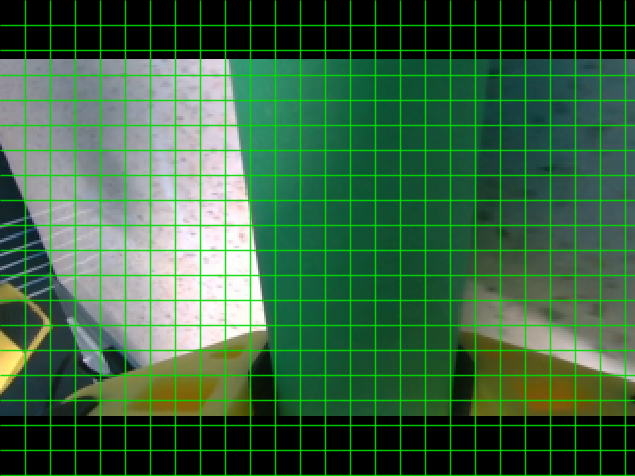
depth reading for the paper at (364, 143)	5.6 cm.
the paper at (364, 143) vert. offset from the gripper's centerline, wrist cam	Up: 5.3 cm.
